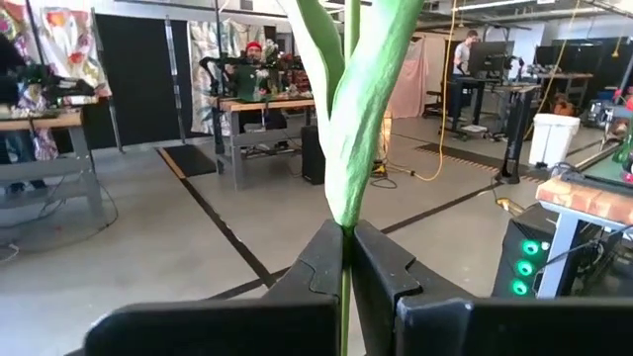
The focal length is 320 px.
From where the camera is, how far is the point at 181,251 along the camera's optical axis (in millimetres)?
2218

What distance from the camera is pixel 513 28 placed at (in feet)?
16.971

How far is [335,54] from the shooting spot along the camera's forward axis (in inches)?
4.06

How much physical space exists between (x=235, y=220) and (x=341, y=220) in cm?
267.9

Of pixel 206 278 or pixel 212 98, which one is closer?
pixel 206 278

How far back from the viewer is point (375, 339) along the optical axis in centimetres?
7.5

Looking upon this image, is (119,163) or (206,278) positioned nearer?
(206,278)

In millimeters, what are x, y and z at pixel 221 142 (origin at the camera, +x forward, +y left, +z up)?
(3549, 1111, 396)

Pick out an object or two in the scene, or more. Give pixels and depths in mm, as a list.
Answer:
- leaf [361, 109]: 93 mm

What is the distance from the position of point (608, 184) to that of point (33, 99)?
327.0 cm

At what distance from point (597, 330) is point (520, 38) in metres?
6.510

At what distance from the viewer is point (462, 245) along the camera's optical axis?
231.9 centimetres

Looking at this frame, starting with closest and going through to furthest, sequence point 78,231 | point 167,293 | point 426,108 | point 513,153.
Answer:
point 167,293, point 78,231, point 513,153, point 426,108

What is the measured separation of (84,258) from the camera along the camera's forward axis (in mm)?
2125

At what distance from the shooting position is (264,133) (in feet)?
10.770

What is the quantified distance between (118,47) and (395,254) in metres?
5.264

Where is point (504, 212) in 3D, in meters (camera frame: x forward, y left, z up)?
(2.807, -1.602, -0.292)

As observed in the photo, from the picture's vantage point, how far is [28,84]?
2275 mm
